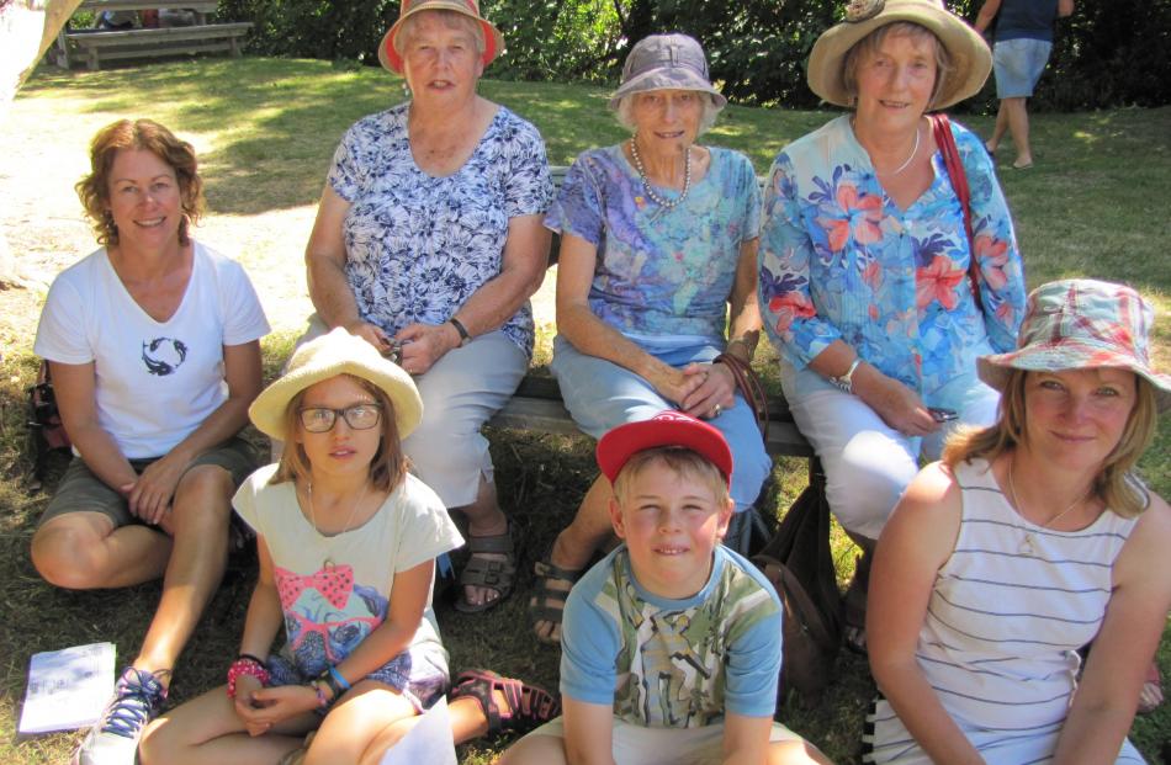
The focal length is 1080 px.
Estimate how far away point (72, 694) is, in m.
2.914
